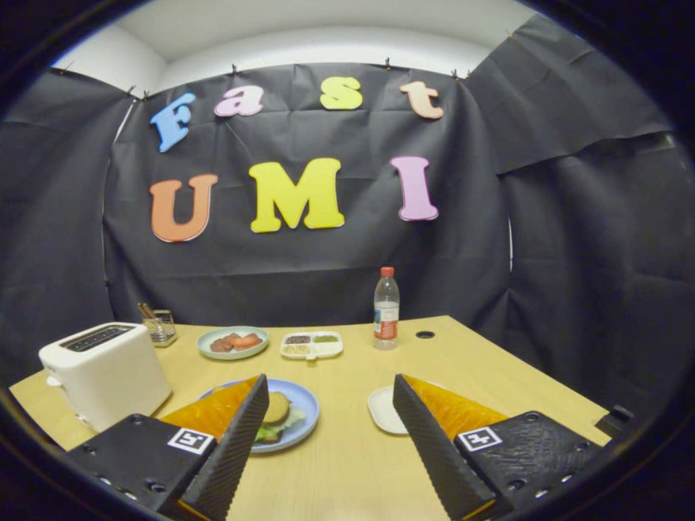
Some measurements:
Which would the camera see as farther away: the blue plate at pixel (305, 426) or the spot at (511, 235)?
That's the spot at (511, 235).
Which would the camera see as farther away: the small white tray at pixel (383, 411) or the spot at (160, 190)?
That's the spot at (160, 190).
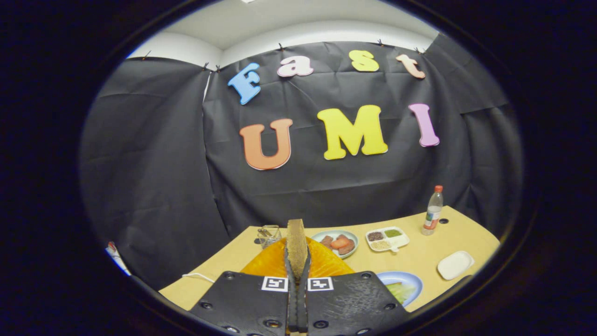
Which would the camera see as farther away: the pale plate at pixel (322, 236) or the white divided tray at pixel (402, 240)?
That's the pale plate.
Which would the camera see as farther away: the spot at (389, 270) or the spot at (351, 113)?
That's the spot at (351, 113).
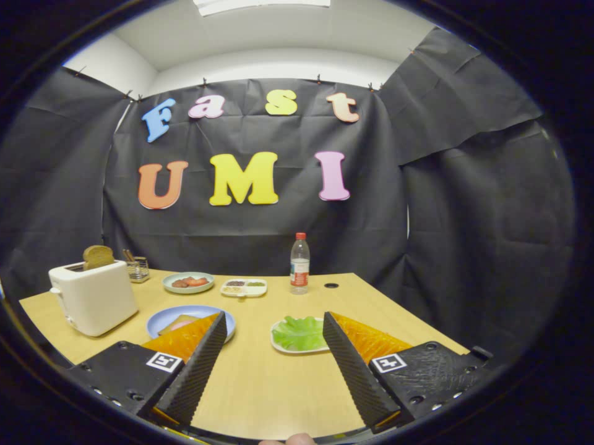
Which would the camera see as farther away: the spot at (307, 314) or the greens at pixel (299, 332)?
That's the spot at (307, 314).
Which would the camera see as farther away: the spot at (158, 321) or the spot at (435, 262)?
That's the spot at (435, 262).
